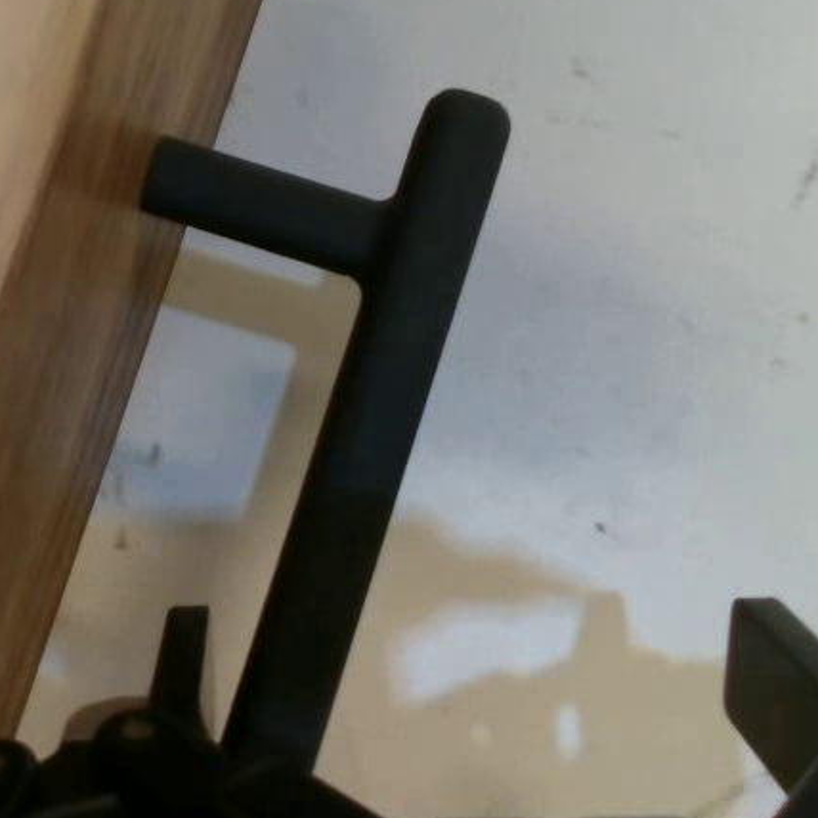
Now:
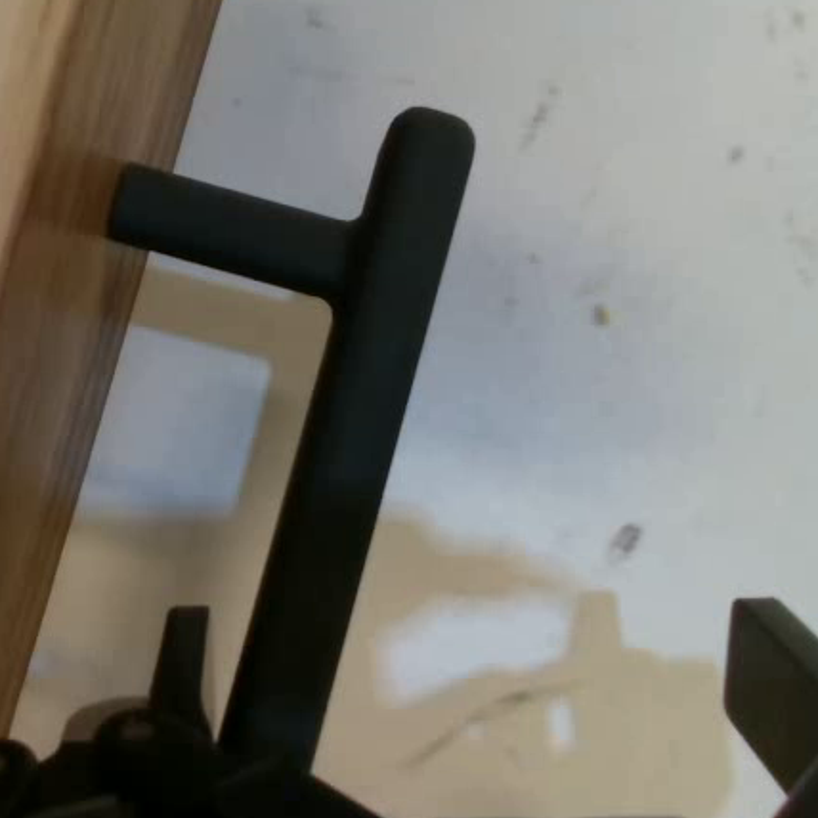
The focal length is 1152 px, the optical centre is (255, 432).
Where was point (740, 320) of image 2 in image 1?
out of view
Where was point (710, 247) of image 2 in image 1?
out of view
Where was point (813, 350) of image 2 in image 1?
out of view
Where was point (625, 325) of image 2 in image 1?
out of view
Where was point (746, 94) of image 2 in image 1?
out of view
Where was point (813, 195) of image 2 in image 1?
out of view
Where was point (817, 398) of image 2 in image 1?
out of view
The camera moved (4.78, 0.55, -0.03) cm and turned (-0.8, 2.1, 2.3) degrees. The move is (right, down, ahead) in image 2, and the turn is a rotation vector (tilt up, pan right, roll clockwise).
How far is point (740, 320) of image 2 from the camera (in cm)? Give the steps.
Match in image 1: out of view, so can't triangulate
Depth by eye ≈ 25.7 cm
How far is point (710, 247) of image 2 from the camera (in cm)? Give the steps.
Match in image 1: out of view, so can't triangulate
Depth by eye ≈ 25.9 cm
